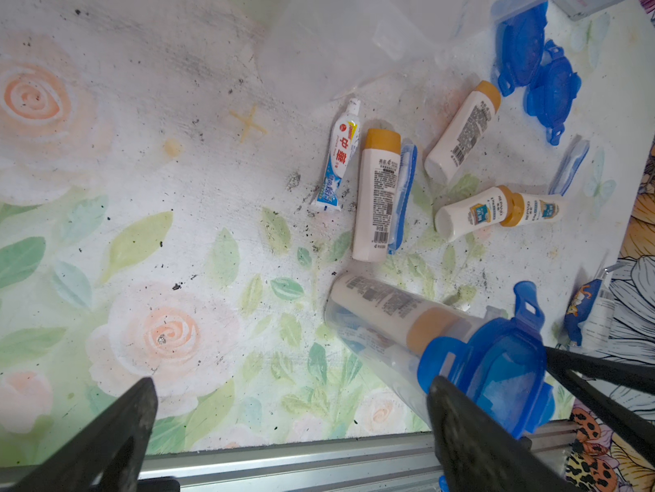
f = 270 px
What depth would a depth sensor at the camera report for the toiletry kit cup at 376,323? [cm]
22.1
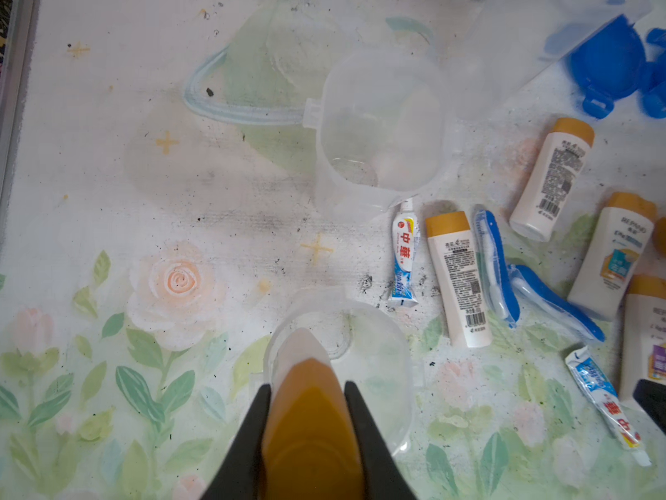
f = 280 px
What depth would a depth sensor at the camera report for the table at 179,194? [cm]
27.0
